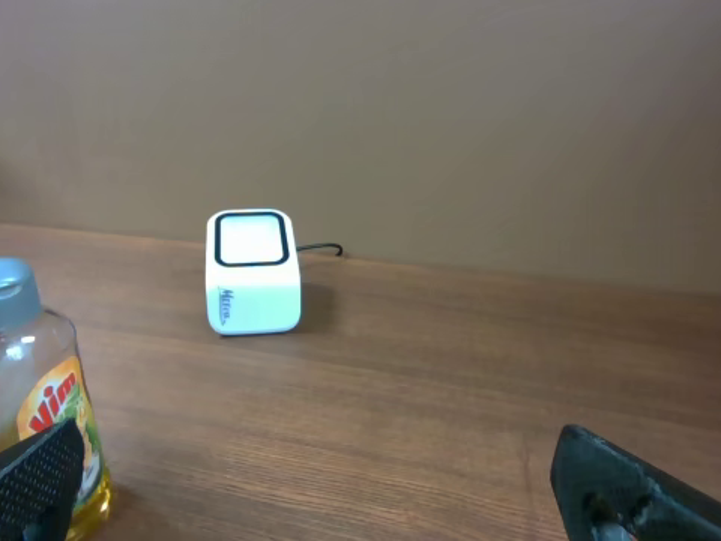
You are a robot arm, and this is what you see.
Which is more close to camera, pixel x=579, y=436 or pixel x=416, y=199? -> For pixel x=579, y=436 versus pixel x=416, y=199, closer to the camera is pixel x=579, y=436.
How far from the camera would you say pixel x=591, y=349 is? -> Looking through the camera, pixel x=591, y=349 is about 48.9 cm away.
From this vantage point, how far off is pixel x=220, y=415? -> The depth of pixel x=220, y=415 is 36.7 cm.
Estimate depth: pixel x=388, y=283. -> In this image, the depth of pixel x=388, y=283 is roughly 59.0 cm.
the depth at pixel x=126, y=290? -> The distance between the lens and pixel x=126, y=290 is 53.5 cm.
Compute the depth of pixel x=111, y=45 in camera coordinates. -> From the lens, pixel x=111, y=45 is about 57.0 cm away.
